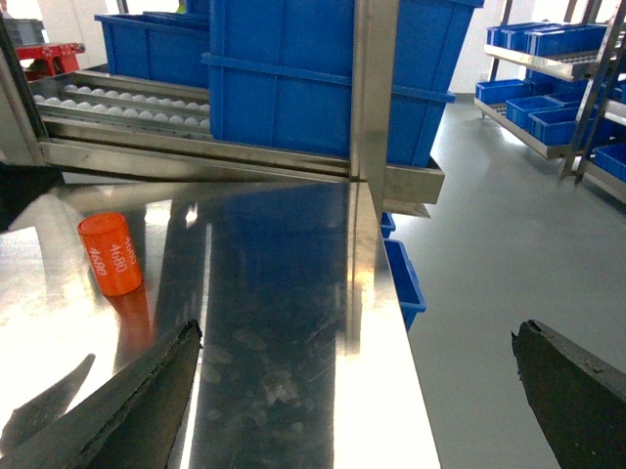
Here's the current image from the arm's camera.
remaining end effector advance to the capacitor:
27.4 centimetres
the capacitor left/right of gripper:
left
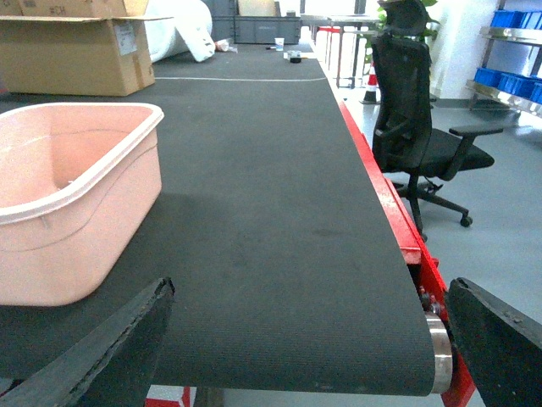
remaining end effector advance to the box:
19.7 centimetres
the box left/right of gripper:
left
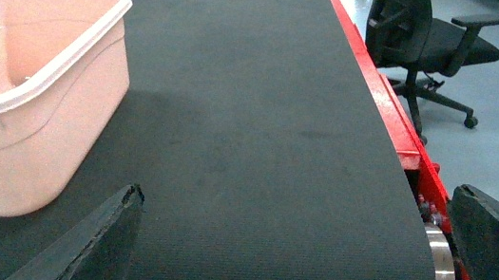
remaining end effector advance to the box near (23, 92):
18.1 centimetres
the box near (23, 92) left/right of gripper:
left
